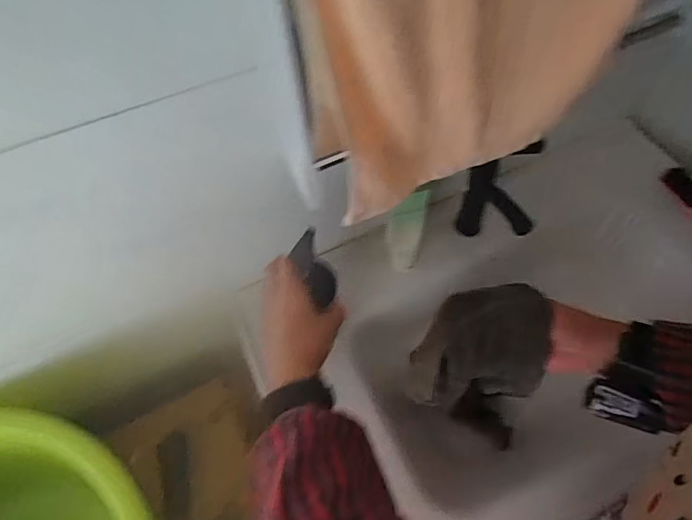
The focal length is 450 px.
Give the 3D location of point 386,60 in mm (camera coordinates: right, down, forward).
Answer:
(28, -138, 305)

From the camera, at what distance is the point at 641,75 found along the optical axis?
0.722 m

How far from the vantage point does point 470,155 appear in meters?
0.443

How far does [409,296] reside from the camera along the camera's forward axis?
2.500 feet

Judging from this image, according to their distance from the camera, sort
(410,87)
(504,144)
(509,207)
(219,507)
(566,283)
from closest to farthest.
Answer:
(410,87) → (504,144) → (509,207) → (219,507) → (566,283)

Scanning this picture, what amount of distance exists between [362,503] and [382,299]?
17.28 inches

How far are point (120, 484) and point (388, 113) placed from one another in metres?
0.520

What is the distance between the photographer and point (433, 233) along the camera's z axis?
0.740 m

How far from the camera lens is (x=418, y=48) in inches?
12.08

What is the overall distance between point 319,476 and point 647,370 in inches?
12.60

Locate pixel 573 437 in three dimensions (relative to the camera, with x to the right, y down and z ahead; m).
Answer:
(0.309, 0.238, 0.621)

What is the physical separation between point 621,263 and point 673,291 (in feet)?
0.271

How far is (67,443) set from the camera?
563 millimetres

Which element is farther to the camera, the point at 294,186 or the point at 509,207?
the point at 509,207

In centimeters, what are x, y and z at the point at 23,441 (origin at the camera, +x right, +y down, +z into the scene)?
(-39.7, 22.2, 58.3)

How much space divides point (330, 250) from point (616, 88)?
55.9cm

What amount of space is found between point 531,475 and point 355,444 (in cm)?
35.8

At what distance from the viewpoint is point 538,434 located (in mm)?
640

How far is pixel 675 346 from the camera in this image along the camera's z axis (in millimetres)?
423

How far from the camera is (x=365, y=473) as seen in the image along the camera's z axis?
1.212ft

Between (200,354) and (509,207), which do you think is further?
(200,354)

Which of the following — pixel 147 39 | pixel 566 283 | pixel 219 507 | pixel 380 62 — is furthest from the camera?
pixel 566 283

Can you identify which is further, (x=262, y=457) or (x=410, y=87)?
(x=262, y=457)
